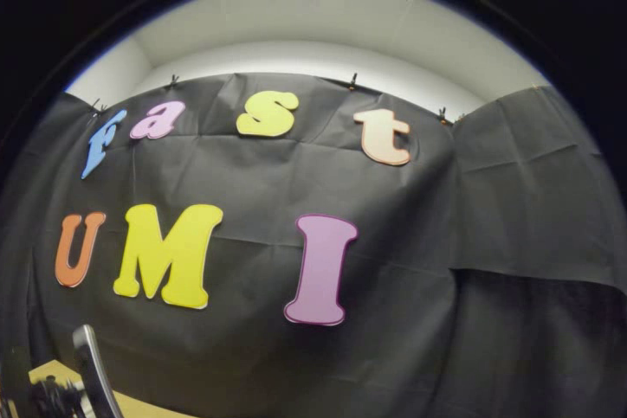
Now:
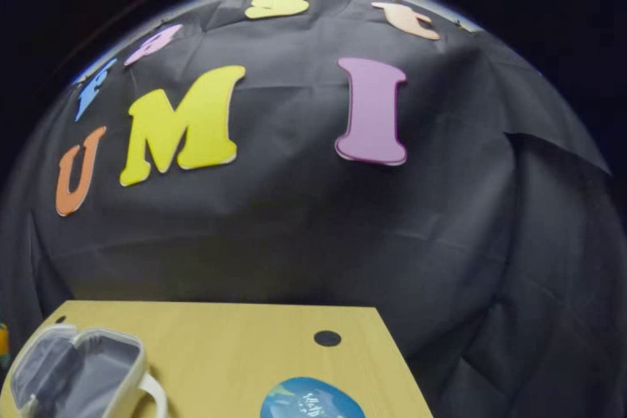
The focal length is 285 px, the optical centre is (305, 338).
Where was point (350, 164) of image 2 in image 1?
[295, 325]
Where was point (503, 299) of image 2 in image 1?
out of view
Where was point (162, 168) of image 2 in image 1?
[148, 294]
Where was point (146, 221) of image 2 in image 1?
[129, 340]
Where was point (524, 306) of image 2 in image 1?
out of view
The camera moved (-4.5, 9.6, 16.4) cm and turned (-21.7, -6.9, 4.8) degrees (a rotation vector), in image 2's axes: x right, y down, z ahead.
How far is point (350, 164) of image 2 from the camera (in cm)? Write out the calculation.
In image 1: (295, 325)
Lens distortion: too large to triangulate
Depth ≈ 51.2 cm
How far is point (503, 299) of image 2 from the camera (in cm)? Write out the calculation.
In image 1: out of view, so can't triangulate
Depth ≈ 70.2 cm
